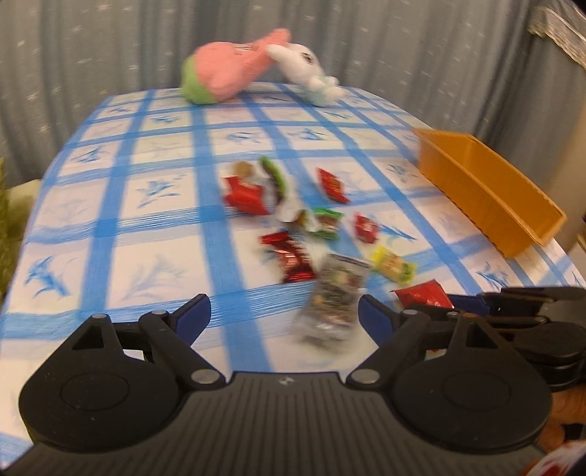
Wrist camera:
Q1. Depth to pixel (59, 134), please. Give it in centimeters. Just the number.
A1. 57.5

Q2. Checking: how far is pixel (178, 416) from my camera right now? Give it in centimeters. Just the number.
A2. 4.5

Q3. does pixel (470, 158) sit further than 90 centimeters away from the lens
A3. no

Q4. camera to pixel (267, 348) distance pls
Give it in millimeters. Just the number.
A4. 177

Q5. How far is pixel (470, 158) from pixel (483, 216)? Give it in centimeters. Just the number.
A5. 21.9

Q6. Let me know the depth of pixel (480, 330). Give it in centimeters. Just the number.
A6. 7.3

